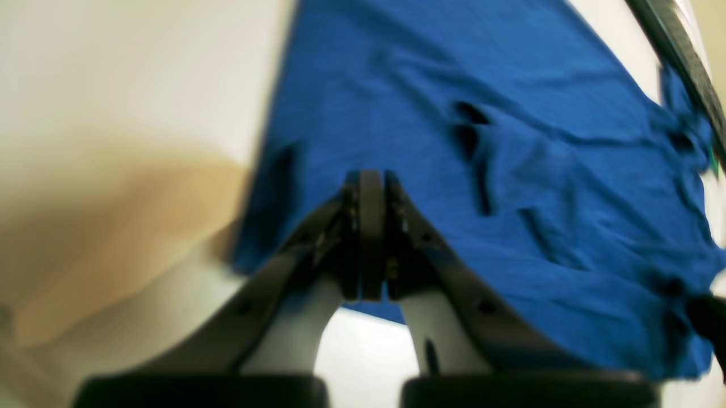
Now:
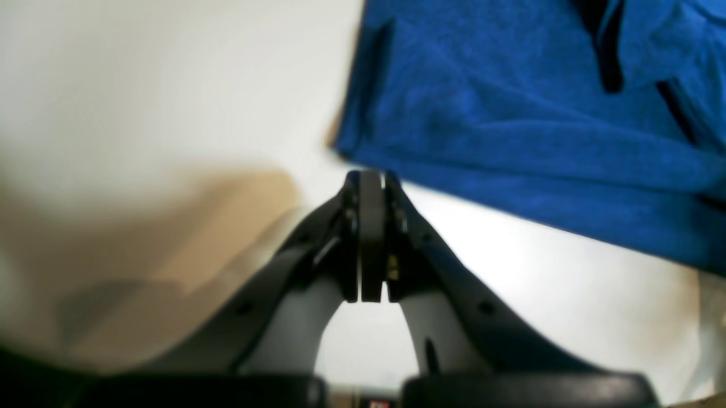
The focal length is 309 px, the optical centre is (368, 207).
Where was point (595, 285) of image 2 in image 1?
hidden
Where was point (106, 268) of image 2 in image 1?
out of view
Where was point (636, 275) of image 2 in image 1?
hidden
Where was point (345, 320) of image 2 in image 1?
out of view
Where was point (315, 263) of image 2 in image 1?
on the gripper
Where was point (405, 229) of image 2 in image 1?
on the gripper
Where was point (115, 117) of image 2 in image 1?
out of view
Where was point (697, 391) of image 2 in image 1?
out of view
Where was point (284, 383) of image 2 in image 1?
on the gripper
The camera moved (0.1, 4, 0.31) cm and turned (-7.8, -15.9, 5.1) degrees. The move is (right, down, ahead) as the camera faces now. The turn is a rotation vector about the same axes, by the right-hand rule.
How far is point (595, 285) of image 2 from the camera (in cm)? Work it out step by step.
Match in image 1: hidden, so can't triangulate
Depth by eye: about 18.8 cm
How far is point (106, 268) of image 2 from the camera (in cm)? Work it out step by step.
Match in image 1: out of view, so can't triangulate
Depth by eye: about 13.9 cm
